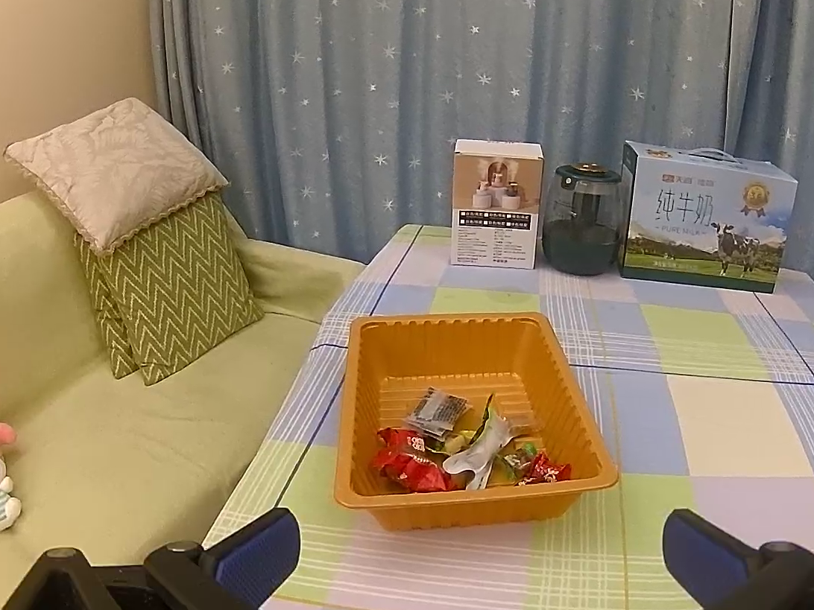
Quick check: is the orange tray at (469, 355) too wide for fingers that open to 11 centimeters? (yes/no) Yes
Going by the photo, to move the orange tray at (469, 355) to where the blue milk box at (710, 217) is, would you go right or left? Right
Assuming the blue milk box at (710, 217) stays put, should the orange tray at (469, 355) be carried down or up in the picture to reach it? Up
